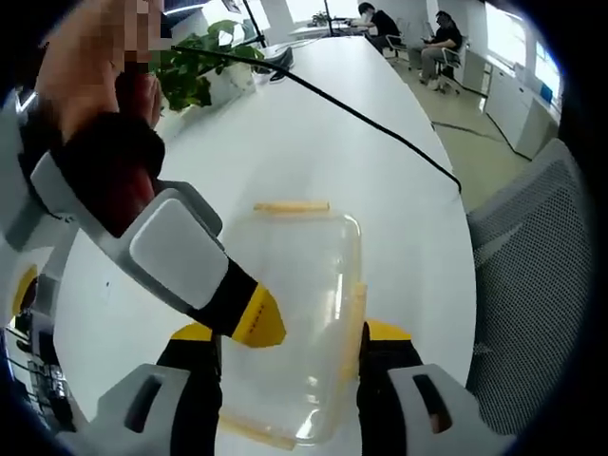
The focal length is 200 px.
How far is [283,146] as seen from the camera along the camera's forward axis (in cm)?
31.1

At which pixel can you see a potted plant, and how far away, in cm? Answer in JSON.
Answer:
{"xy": [195, 72], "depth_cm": 34.9}

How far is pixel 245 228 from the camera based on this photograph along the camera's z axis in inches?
9.77

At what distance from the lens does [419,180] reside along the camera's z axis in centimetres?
22.4

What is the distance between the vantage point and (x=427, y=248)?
183 mm

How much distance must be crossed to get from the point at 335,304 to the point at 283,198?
146 millimetres

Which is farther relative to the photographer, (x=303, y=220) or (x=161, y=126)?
(x=161, y=126)

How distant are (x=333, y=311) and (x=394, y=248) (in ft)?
0.29

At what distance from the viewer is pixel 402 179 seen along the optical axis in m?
0.23

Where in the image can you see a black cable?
(370, 123)

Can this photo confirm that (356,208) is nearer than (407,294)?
No

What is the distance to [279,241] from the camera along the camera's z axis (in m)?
0.23

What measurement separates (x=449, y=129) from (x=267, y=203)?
192.8 cm

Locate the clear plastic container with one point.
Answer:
(294, 313)

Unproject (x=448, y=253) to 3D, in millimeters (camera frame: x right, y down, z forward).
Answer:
(165, 26, 173)

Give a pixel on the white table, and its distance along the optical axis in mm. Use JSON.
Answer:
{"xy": [313, 142], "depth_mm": 300}

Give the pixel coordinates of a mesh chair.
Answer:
[528,275]

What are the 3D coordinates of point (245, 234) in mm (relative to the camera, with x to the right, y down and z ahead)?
(-64, 5, 244)

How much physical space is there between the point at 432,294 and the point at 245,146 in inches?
14.30

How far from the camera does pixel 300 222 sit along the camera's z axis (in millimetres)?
234

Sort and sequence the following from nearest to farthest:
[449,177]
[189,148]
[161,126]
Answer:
[449,177] < [189,148] < [161,126]

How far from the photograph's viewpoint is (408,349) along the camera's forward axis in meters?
0.07
